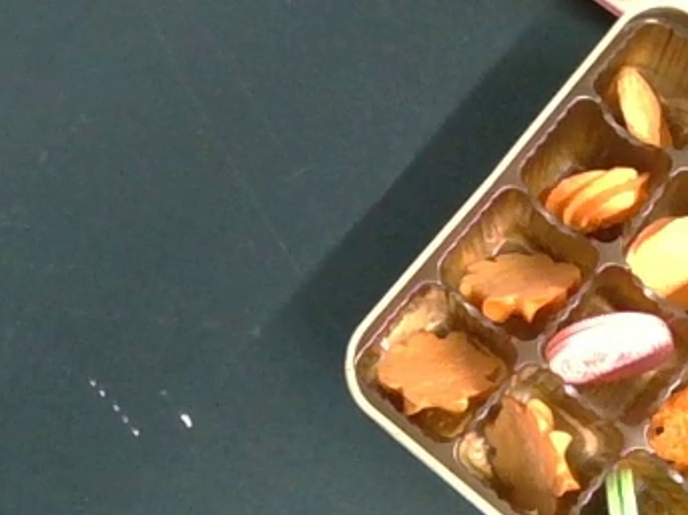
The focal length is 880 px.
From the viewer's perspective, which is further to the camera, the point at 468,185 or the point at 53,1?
the point at 53,1

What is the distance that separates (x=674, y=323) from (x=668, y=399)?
2.7 centimetres

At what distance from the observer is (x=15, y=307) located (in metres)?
0.364

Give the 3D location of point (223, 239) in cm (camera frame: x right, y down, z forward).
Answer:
(-4.8, -0.7, 36.0)

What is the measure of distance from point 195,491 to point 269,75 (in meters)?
0.173

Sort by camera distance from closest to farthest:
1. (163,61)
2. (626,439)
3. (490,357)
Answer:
1. (626,439)
2. (490,357)
3. (163,61)

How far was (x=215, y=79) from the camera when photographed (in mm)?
376

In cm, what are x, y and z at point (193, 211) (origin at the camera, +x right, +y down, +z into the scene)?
(-6.1, -1.9, 36.4)

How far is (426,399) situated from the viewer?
29.5cm

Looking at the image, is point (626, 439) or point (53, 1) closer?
point (626, 439)

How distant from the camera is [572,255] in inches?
11.86

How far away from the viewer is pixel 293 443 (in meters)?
0.337

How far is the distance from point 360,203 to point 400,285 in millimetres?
76

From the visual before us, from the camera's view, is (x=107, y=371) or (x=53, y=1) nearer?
(x=107, y=371)

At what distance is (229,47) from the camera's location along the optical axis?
1.243 ft

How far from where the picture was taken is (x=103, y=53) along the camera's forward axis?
38.6cm

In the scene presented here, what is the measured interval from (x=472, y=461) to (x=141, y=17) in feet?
0.786

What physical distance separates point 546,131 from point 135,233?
0.173 meters

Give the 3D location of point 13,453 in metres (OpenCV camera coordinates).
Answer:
(-0.129, 0.077, 0.351)

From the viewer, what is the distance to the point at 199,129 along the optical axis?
372 mm

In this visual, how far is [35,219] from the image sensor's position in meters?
0.372

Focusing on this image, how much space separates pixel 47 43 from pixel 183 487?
0.661 ft

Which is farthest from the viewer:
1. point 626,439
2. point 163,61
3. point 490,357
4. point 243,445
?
point 163,61
